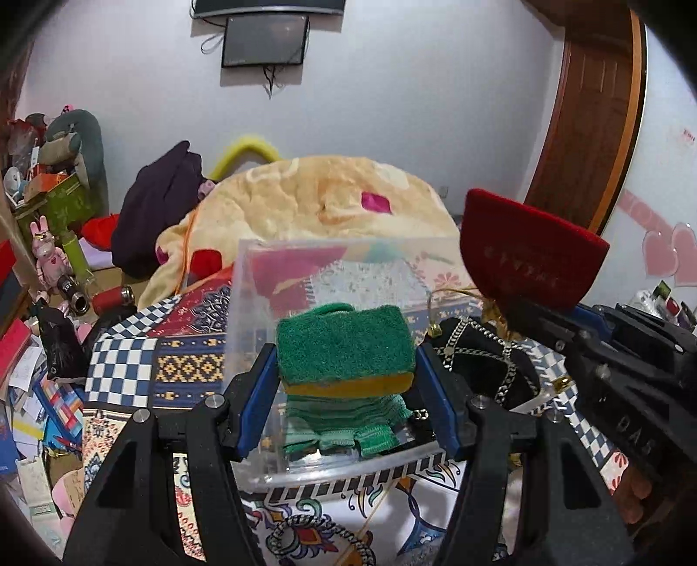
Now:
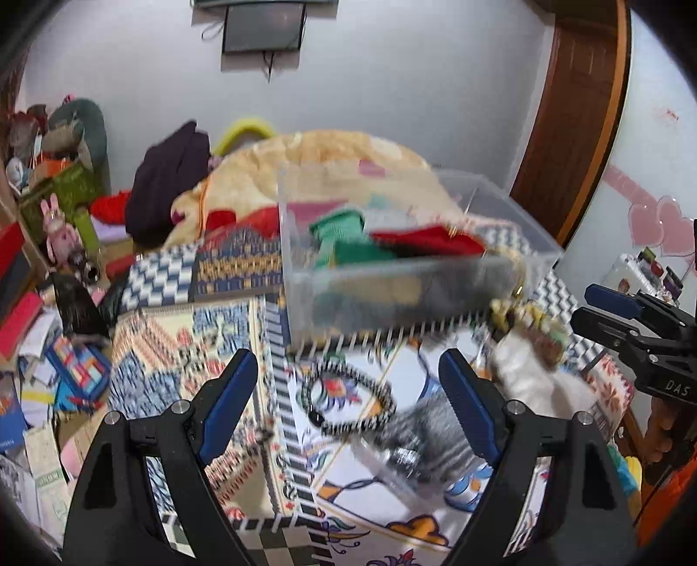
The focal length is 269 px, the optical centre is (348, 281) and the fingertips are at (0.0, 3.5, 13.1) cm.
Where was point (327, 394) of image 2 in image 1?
[300, 542]
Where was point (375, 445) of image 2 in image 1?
out of view
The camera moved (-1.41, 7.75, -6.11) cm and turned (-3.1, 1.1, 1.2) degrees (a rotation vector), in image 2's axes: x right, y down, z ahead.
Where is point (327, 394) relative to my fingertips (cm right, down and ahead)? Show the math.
In image 1: (300, 542)
Lens distortion: too large to triangulate
Estimated depth ~ 17.0 cm
Right of the camera ~ -1.4 cm
Down from the camera ~ 7.7 cm
Offset = (right, down, depth) - fingertips = (-1.4, 7.7, 17.0) - (0.0, 3.5, 13.1) = (-1.4, 4.2, 3.9) cm
Would the fingertips close on that exact spot? no
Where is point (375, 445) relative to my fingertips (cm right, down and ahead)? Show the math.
In image 1: out of view, so can't triangulate
Estimated depth ~ 13.5 cm
Right of the camera ~ 1.6 cm
Down from the camera ~ 9.6 cm
Offset = (right, down, depth) - fingertips = (1.6, 9.6, 13.5) - (0.0, 3.5, 13.1) = (1.6, 6.1, 0.4) cm
Would the fingertips close on that exact spot? no
